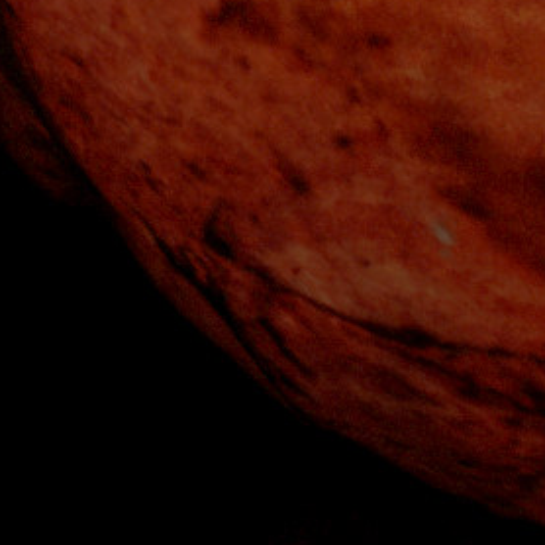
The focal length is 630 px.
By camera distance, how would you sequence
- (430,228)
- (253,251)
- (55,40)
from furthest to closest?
(55,40) > (253,251) > (430,228)

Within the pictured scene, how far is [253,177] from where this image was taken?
12.9 ft

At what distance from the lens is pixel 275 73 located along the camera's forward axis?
3.16m

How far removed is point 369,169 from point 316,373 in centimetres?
233

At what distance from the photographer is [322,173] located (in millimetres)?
3389

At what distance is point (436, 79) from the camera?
2.41 meters

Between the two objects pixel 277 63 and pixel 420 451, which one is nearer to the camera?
pixel 277 63

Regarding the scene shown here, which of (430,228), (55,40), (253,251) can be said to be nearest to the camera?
(430,228)

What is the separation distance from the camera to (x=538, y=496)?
419 centimetres

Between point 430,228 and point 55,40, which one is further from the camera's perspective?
point 55,40

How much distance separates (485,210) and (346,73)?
89 cm

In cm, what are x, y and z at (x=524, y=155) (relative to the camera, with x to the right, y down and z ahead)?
(99, -46, 231)

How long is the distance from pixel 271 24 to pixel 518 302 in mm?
1787

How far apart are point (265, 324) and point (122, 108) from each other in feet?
6.36

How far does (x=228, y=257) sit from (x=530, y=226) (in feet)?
9.11

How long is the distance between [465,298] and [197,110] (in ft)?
6.60

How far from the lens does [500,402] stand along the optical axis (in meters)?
3.47

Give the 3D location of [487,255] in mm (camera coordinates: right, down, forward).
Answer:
(1001, -74, 2823)

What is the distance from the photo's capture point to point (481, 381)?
3.48 metres

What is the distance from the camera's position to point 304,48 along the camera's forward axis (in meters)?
2.88

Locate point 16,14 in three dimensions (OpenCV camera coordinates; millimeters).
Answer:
(-1958, -2049, 5201)

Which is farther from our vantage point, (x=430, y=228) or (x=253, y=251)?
(x=253, y=251)

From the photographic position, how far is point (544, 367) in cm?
301
